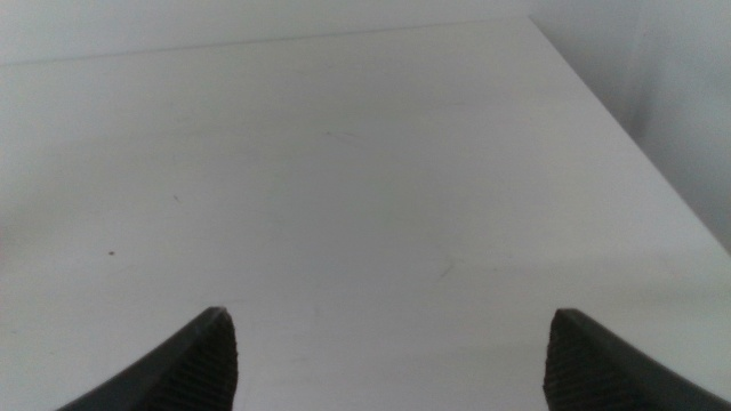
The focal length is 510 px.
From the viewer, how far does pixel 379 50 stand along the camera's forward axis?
1.849ft

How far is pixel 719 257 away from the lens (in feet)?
0.96

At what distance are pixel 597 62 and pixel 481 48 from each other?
19.5 cm

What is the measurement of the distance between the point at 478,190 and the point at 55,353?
0.28m

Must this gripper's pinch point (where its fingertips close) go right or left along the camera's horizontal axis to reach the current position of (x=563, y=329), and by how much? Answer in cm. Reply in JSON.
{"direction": "right", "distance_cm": 3.6}

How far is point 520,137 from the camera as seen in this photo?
40.6 cm

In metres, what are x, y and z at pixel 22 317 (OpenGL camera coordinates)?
(-0.197, -0.065, -0.304)

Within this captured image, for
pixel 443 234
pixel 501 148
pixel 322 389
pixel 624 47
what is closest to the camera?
pixel 322 389

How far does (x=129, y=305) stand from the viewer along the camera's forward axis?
305 millimetres

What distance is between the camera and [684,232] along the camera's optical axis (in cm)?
31.0

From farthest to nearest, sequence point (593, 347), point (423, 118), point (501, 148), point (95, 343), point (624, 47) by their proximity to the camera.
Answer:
point (624, 47), point (423, 118), point (501, 148), point (95, 343), point (593, 347)

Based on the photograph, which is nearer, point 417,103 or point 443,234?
point 443,234

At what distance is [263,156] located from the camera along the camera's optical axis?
417 mm

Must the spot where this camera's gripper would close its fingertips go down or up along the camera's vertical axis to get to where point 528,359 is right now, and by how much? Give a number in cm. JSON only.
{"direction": "down", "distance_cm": 4.2}

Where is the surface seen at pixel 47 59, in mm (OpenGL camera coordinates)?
(-375, 179, -626)

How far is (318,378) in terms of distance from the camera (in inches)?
10.07

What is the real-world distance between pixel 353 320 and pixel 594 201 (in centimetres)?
18.0

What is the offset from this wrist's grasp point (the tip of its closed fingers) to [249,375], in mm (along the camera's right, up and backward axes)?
(-62, -52, -142)

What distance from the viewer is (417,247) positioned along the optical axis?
32.2cm

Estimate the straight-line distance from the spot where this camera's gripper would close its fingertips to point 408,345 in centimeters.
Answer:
15.3

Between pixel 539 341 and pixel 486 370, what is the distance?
0.108 feet

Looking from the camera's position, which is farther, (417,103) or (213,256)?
(417,103)

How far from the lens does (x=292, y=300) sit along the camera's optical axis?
29.7 centimetres

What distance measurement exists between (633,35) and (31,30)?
711mm

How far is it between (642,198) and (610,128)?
0.286 feet

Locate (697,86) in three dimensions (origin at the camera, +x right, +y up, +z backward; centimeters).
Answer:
(34.5, 12.4, -52.5)

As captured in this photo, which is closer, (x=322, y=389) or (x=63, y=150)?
(x=322, y=389)
